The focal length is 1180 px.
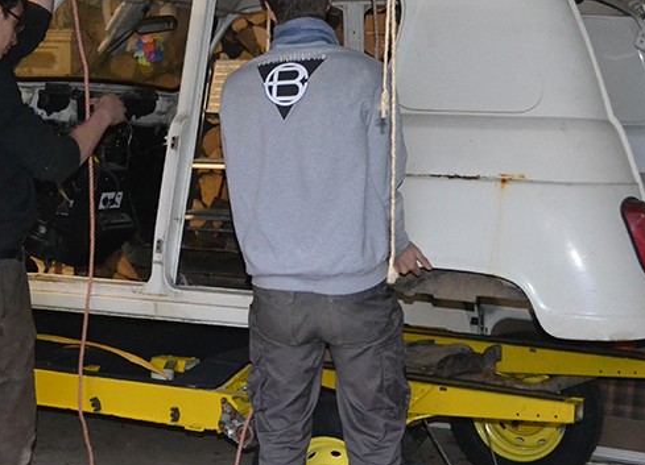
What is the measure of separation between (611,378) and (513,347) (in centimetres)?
54

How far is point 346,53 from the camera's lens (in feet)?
12.9

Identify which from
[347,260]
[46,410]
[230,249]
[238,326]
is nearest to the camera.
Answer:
[347,260]

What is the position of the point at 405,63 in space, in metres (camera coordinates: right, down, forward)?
(0.31, -0.64, 4.53)

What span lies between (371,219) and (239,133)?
0.54 meters

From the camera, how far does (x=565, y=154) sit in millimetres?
4243

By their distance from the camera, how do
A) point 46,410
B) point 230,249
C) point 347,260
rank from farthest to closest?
point 46,410, point 230,249, point 347,260

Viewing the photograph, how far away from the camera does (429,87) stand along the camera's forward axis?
14.8 ft

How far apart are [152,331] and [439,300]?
4.76ft

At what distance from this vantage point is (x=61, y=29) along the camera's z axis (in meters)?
5.60

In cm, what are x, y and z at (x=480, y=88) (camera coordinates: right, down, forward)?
(58, -53, 442)

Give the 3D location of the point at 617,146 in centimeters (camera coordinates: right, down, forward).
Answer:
(104, -30, 429)

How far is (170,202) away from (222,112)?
0.88m

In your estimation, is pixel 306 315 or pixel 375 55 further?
pixel 375 55

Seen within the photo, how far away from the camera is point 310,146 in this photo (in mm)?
3889

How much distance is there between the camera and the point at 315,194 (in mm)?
3897

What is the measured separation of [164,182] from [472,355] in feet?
4.80

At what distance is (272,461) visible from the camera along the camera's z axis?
13.5 ft

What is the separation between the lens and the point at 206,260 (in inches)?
216

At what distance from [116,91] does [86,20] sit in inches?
15.8

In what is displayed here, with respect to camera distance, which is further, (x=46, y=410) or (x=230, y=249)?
(x=46, y=410)

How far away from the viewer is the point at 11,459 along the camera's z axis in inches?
174

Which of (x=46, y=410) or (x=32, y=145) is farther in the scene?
(x=46, y=410)
